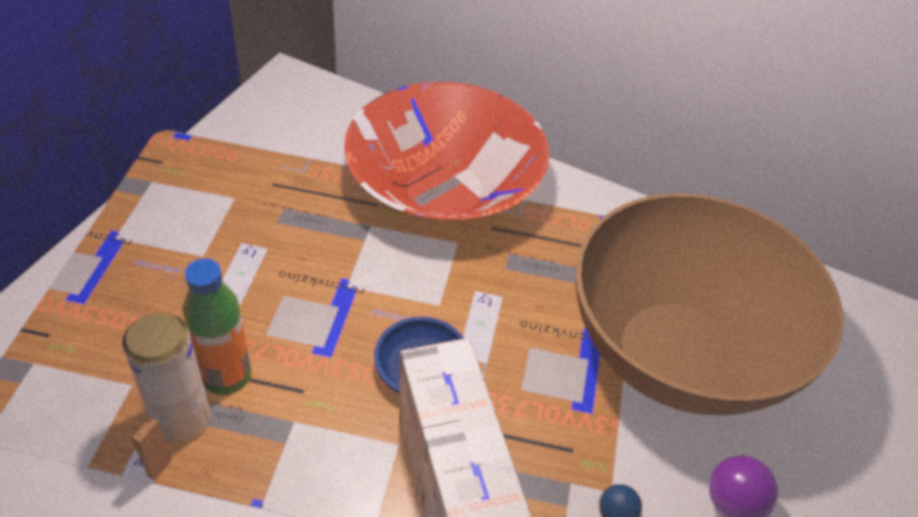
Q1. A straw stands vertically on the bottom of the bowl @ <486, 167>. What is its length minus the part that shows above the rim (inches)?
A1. 2.6 inches

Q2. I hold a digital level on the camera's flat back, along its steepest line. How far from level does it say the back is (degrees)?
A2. 42°

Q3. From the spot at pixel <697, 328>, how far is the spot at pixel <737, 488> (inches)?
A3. 8.6 inches

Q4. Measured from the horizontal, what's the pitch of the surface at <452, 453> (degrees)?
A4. 0°

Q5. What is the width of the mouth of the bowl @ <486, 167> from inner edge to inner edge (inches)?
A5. 8.7 inches

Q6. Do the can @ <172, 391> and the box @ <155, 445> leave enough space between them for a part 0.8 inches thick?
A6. No

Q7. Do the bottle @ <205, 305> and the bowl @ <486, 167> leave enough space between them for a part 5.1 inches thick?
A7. Yes

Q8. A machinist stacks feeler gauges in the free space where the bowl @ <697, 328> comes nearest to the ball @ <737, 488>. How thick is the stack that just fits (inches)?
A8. 1.4 inches

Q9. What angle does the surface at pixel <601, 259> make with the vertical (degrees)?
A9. 26°

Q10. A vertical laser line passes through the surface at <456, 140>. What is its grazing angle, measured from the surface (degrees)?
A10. 45°

